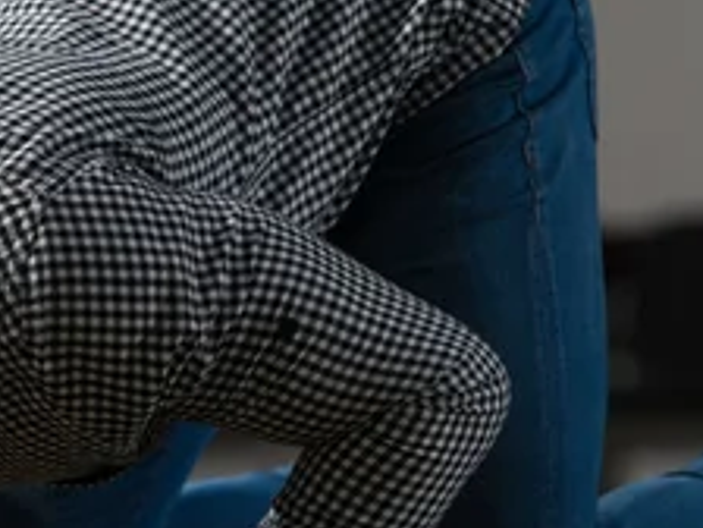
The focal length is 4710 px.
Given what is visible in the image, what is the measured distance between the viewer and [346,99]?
3.17 meters

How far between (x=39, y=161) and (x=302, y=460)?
0.38m

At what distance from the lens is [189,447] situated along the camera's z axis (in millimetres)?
3510

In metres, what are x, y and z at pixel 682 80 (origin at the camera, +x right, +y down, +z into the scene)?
(0.75, -0.42, 10.76)

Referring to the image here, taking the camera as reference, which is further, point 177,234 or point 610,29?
point 610,29

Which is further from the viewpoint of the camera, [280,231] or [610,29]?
[610,29]

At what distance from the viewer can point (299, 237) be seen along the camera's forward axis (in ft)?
9.08

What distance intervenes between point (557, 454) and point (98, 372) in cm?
68

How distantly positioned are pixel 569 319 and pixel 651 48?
7508 mm

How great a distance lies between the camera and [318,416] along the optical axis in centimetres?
284

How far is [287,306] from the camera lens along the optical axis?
106 inches

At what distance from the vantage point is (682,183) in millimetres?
10738

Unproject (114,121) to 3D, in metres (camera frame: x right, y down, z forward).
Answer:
(-0.14, -0.08, 2.78)

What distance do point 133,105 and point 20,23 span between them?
0.21m

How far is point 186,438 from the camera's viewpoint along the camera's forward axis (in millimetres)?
3466

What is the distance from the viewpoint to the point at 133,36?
2.97 metres

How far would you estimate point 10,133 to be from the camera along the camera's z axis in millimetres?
2677

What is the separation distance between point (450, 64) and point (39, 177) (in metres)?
0.71

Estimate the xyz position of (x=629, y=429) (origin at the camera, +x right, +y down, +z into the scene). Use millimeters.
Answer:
(566, 336, 9653)

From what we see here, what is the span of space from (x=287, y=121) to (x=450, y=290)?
0.24 m
